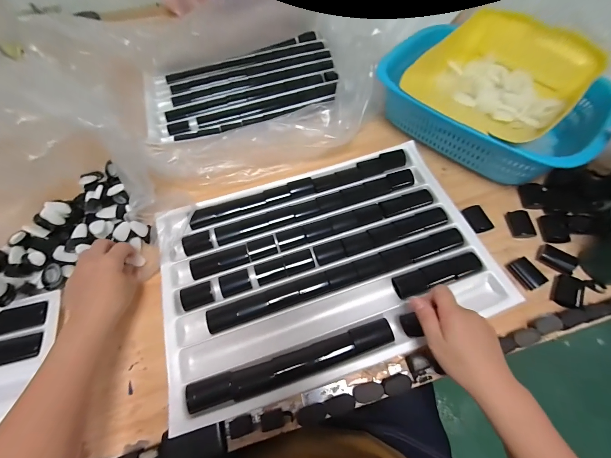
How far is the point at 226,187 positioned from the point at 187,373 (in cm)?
31.3

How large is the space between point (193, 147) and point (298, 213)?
0.726 ft

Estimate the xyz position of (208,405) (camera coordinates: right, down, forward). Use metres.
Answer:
(-0.125, 0.227, 0.341)

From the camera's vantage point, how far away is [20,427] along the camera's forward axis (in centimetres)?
25.0

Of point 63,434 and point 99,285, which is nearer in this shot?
point 63,434

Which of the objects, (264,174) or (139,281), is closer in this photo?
(139,281)

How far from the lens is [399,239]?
0.437m

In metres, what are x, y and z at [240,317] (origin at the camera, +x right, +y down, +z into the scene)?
(-0.095, 0.130, 0.390)

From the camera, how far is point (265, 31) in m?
0.622

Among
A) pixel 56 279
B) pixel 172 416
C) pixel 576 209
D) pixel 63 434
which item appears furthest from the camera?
pixel 576 209

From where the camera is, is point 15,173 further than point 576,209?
No

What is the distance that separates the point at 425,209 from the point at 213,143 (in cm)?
39.6

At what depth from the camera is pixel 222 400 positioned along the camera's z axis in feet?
1.132

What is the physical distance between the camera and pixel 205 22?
55.4 cm

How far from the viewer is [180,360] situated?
1.214ft

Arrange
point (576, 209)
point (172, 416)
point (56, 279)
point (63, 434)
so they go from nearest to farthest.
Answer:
point (63, 434), point (172, 416), point (56, 279), point (576, 209)

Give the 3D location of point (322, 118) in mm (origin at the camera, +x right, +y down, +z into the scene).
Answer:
(35, -227, 543)

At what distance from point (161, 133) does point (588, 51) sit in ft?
2.707

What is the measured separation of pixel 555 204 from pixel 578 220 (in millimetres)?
40

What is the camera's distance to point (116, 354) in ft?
1.262

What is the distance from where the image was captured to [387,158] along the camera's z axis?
1.706ft

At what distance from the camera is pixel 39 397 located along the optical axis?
0.880ft

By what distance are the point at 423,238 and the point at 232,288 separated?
321 millimetres
